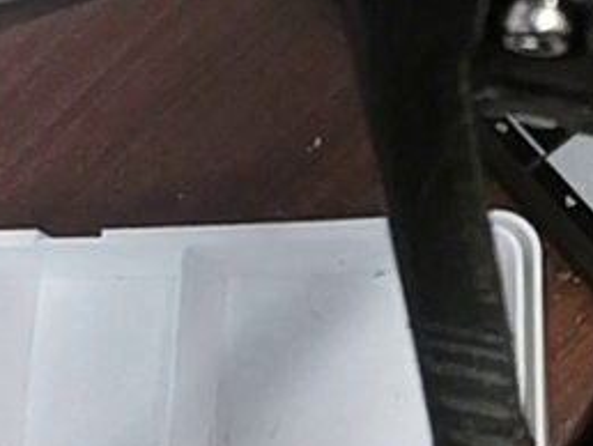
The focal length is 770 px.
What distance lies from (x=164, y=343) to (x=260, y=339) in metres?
0.036

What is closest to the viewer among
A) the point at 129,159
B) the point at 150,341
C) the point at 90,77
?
the point at 150,341

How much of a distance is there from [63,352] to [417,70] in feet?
0.800

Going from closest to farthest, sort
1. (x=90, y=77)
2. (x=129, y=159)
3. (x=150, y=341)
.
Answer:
(x=150, y=341), (x=129, y=159), (x=90, y=77)

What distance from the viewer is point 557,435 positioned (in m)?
0.219

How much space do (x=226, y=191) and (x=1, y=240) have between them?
0.274 feet

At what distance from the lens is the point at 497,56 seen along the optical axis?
6.7 cm

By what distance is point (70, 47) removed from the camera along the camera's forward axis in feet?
1.091

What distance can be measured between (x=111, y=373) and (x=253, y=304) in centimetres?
5.9

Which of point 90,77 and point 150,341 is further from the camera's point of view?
point 90,77

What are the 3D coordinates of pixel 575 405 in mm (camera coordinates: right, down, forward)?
(82, 56, 219)

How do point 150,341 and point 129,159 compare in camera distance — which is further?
point 129,159

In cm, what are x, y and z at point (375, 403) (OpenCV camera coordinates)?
(2.4, 5.6, 23.7)

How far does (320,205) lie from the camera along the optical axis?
0.268 m

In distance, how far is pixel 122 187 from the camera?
298 mm

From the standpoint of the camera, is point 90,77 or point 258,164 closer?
point 258,164

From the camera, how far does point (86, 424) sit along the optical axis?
267 mm

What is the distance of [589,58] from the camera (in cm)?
6.3

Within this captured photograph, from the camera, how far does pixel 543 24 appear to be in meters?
0.061

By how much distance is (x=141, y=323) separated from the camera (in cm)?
27.3

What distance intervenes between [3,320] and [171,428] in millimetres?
74

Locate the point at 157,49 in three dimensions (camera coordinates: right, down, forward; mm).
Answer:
(-59, -70, 315)

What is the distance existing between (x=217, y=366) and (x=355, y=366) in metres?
0.048
